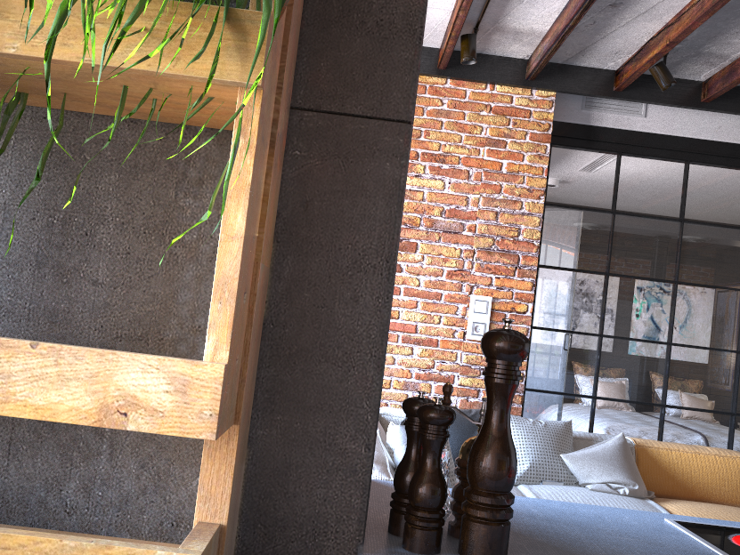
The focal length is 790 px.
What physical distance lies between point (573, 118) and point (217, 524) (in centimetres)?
440

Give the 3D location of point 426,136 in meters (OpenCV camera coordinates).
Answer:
(0.33, -0.82, 4.60)

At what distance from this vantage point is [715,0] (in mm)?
3328

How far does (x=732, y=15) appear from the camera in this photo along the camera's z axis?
371 cm

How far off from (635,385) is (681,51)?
1.94 m

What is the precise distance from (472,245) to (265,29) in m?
3.97

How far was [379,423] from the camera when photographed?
3.96 m

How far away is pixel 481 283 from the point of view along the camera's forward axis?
4564 mm

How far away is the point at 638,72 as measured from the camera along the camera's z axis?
426cm

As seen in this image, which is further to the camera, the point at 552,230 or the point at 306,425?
the point at 552,230

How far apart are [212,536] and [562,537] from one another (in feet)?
1.71

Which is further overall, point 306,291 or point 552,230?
point 552,230

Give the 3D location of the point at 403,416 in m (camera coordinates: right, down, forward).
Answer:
(0.18, 0.74, 4.20)

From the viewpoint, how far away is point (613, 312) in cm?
478

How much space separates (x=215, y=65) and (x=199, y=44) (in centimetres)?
3

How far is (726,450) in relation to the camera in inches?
170

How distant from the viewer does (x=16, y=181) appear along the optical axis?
93 centimetres

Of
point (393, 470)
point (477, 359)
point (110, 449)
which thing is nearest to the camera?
point (110, 449)

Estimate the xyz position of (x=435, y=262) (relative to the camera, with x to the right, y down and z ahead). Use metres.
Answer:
(0.38, -0.08, 4.56)

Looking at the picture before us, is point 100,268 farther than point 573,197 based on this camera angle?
No

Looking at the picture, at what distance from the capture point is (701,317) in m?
4.80

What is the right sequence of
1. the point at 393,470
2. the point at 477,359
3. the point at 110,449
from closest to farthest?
the point at 110,449 → the point at 393,470 → the point at 477,359

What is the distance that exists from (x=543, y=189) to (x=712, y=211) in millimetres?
1107
